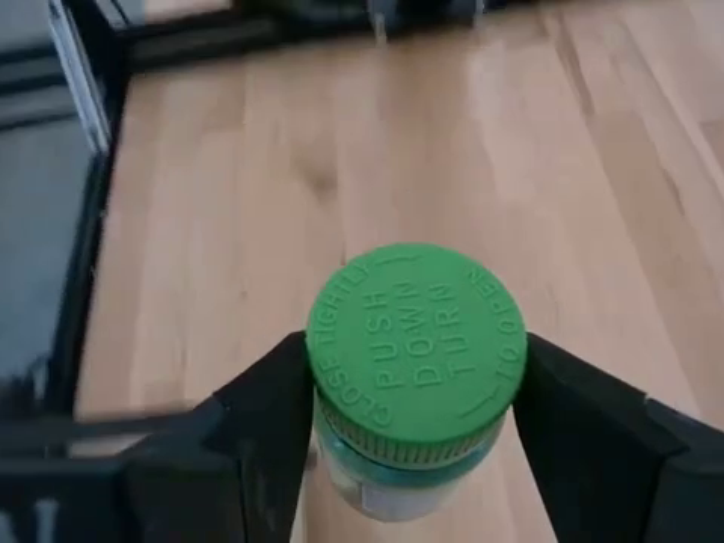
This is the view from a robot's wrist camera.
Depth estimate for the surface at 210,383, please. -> 15.5 inches
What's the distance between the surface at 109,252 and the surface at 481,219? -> 13.9 inches
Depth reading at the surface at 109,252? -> 18.5 inches
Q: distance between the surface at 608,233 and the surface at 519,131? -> 5.1 inches
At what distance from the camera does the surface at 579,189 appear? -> 16.8 inches
